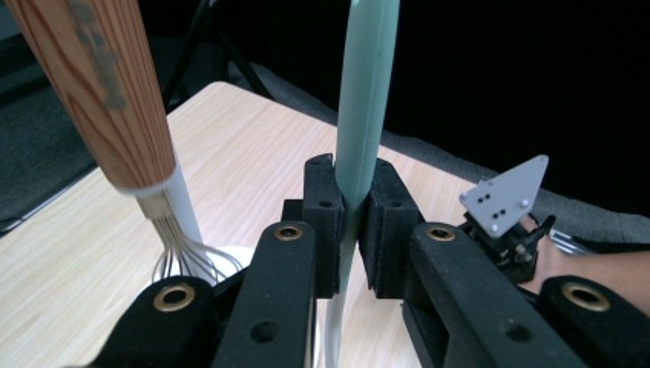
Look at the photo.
greater camera distance (the wooden handle at (98, 92), the spot at (114, 232)): The spot at (114, 232)
additional distance the spot at (249, 89) beyond the spot at (615, 236): 358 mm
the spot at (62, 158) behind the spot at (178, 319) (depth): 1198 mm
